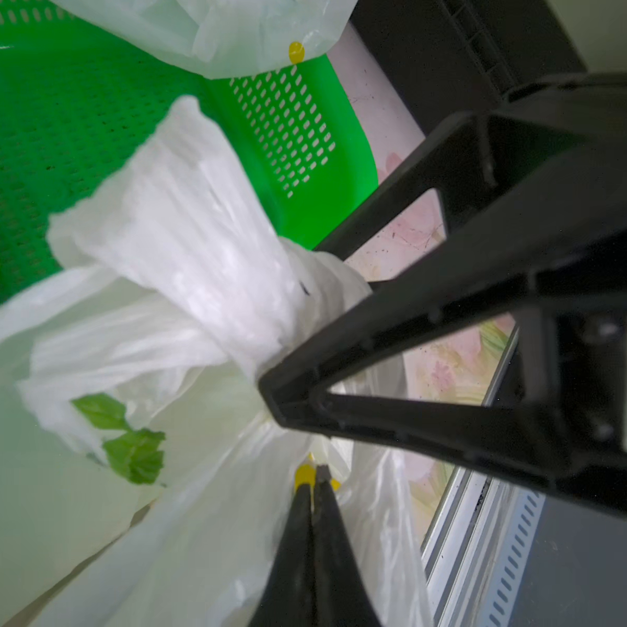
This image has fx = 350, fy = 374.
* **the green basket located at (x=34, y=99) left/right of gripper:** left
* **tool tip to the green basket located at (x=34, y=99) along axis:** 21.7 cm
